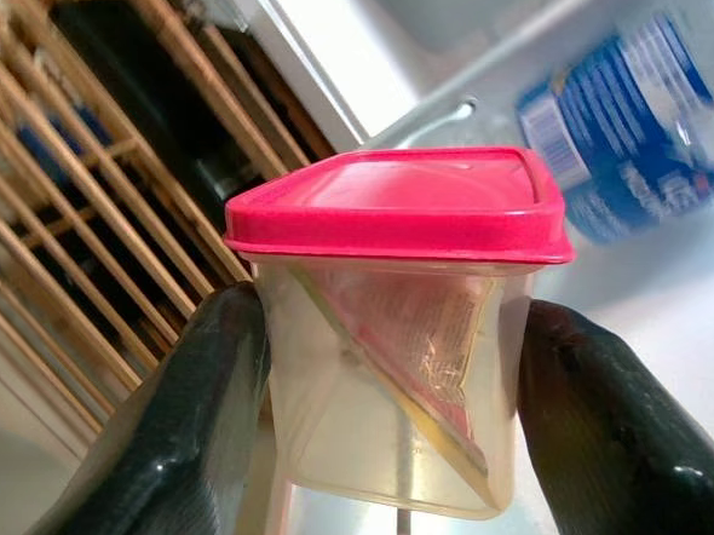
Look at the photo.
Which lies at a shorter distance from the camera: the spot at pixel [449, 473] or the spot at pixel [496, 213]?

It looks like the spot at pixel [496, 213] is nearer.

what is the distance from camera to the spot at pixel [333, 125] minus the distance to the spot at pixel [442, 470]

About 8.8 inches further away.

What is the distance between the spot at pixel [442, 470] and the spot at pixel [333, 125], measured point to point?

Roughly 10.5 inches.

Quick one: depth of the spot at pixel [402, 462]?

That's 4.3 inches.

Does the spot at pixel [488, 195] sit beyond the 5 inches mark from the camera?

no

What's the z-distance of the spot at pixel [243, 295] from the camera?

3.7 inches from the camera.

